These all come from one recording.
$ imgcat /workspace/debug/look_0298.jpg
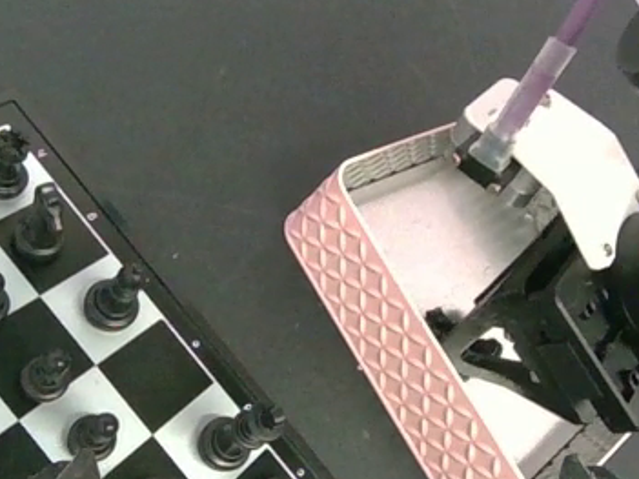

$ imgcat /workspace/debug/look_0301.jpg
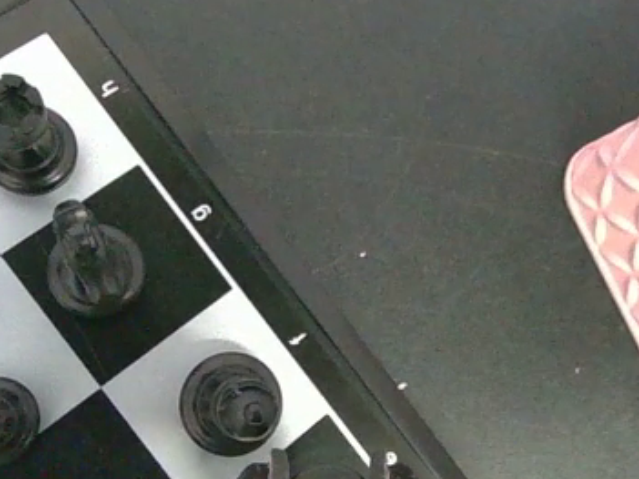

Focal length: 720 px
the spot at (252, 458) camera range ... 13.8cm
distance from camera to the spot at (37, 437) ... 13.1cm
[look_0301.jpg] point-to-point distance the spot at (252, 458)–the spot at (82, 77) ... 8.4cm
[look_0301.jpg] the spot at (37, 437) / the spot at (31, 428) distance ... 0.4cm
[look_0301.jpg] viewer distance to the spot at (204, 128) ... 16.6cm
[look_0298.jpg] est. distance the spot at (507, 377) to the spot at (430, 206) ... 12.0cm
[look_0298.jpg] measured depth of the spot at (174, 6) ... 37.1cm
